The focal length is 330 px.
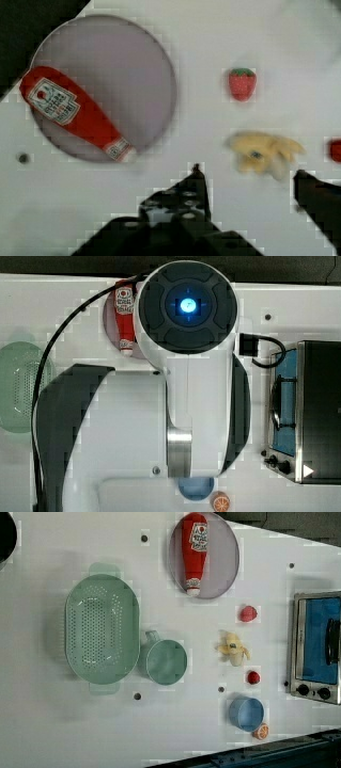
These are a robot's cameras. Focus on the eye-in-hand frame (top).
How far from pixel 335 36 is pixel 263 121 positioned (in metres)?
0.195

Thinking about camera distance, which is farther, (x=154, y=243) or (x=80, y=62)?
(x=80, y=62)

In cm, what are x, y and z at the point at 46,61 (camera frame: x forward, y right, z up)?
(57.7, -21.2, 11.4)

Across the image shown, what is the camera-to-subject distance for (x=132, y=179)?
1.900 ft

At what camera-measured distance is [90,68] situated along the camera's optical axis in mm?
582

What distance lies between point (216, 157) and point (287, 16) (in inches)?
10.92

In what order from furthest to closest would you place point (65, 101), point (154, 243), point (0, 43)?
point (0, 43)
point (65, 101)
point (154, 243)

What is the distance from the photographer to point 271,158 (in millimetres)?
565

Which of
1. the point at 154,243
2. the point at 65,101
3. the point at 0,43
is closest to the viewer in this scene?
the point at 154,243

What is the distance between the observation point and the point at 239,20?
57.2 cm

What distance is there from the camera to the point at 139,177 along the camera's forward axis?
1.899ft

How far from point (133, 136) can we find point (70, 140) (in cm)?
11.0

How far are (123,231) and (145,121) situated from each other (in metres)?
0.478

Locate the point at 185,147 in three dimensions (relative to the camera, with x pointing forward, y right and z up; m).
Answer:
(0.574, 0.027, -0.035)

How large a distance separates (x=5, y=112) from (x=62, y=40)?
157mm

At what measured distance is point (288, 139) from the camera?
1.856 feet

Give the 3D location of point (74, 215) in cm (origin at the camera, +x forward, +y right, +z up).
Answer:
(58.3, -16.7, -15.0)

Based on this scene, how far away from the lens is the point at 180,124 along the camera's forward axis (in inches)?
22.62

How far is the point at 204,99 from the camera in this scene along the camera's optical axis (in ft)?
1.885

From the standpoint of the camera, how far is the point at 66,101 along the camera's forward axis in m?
0.533

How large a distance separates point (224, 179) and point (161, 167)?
4.40 inches

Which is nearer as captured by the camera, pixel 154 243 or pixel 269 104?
pixel 154 243

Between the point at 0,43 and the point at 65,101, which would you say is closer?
the point at 65,101
